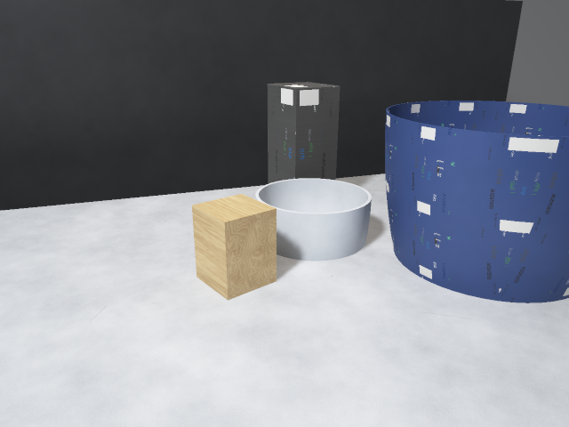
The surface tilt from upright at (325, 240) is 3 degrees.
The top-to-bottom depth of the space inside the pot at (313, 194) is 2 inches.
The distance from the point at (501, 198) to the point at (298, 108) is 11 inches.
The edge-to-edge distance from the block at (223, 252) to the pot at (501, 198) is 5 inches.
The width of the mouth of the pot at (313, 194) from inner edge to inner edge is 5 inches.
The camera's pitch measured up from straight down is 70 degrees.
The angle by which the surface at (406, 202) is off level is 82 degrees.
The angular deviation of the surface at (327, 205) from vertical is 4 degrees.
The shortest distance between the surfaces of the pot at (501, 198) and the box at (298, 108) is 4 inches.
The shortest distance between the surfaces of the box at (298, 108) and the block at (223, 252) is 6 inches.
